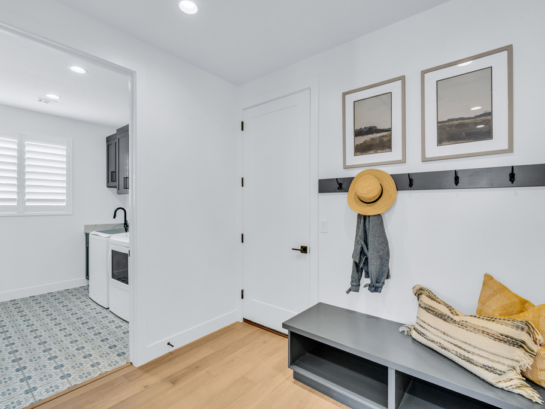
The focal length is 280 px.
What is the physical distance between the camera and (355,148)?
212 centimetres

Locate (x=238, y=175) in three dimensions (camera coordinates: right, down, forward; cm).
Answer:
(-35, -30, 294)

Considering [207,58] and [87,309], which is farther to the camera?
[87,309]

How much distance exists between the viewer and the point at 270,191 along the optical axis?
267cm

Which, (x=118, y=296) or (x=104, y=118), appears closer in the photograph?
(x=118, y=296)

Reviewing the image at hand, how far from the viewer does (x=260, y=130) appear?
9.02ft

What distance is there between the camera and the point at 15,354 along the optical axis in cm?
233

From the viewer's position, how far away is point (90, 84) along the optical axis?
9.54 feet

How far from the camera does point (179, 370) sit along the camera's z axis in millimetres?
2087

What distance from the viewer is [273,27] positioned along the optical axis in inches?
78.5

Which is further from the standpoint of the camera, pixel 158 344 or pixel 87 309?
pixel 87 309

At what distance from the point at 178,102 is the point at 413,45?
1.86 metres

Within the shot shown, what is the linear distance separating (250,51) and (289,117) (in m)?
0.62

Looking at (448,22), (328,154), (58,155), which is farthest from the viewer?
(58,155)

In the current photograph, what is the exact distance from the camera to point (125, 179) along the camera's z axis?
3.82 m

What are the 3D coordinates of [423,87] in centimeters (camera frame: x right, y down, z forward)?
(98, -76, 179)

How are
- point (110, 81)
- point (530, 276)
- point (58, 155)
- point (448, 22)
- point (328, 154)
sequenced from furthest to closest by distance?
point (58, 155), point (110, 81), point (328, 154), point (448, 22), point (530, 276)

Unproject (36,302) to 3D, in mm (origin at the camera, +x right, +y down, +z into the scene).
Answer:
(-2929, 1209, 3540)

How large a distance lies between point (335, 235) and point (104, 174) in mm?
3905

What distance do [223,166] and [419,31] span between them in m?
1.92

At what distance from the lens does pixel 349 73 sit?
215 centimetres

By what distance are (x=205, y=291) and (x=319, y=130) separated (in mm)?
1802

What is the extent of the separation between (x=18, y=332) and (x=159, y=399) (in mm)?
1961
